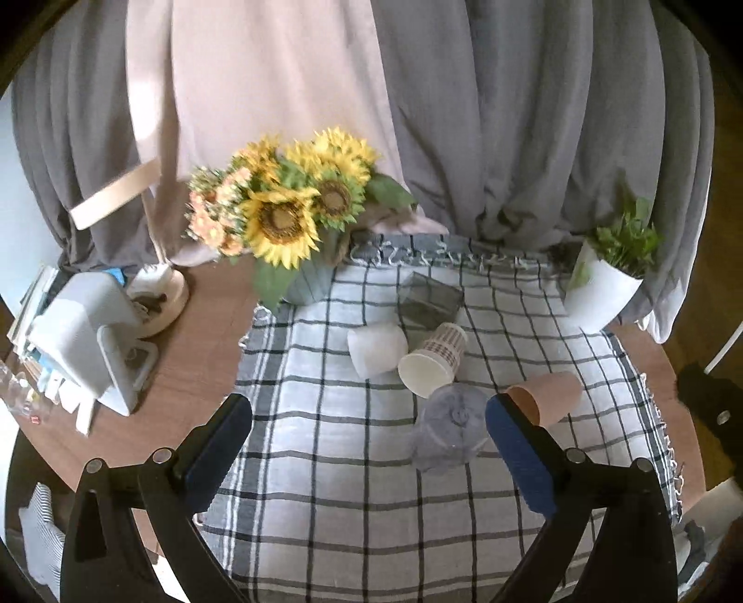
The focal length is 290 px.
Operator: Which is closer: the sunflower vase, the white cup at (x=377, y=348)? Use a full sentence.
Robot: From the camera's viewpoint, the closer of the sunflower vase and the white cup at (x=377, y=348) is the sunflower vase.
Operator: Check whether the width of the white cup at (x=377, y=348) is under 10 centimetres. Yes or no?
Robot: yes
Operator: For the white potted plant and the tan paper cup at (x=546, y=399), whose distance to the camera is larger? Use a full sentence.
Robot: In this photo, of the white potted plant and the tan paper cup at (x=546, y=399), the more distant one is the white potted plant.
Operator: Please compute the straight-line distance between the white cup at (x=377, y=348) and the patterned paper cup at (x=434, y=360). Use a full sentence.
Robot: Measured in 3D, the distance from the white cup at (x=377, y=348) to the patterned paper cup at (x=434, y=360) is 7.3 centimetres.
